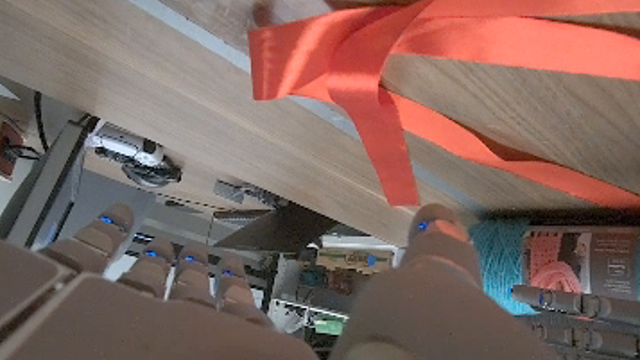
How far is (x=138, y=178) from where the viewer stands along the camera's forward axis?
36.54 inches

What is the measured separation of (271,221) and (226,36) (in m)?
0.705

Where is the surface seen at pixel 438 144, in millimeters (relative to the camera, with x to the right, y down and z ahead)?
(99, -27, 356)

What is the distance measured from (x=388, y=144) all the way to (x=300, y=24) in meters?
0.173

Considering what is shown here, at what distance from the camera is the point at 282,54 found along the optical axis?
24.5 cm

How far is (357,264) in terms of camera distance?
6.700 ft

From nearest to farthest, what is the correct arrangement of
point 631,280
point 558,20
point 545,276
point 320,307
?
point 558,20, point 631,280, point 545,276, point 320,307

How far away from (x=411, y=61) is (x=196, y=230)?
6.283ft

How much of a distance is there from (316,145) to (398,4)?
20.5 cm

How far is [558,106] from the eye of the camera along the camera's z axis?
0.929 feet

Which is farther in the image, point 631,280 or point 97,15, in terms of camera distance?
point 631,280

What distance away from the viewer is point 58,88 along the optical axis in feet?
1.317

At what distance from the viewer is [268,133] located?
40.7cm

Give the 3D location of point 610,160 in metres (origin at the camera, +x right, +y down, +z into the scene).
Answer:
(0.221, -0.013, 0.334)

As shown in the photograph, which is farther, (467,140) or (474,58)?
(467,140)

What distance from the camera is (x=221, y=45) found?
282mm

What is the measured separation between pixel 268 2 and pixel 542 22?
0.472ft

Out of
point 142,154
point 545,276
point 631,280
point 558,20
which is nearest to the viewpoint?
point 558,20

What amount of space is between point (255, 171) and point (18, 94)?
0.479 metres

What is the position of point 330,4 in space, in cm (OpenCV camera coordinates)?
(0.4, -9.0, 22.9)

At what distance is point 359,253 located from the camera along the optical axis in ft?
6.221

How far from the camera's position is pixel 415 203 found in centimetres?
52.4

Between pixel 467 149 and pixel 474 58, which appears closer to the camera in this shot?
pixel 474 58
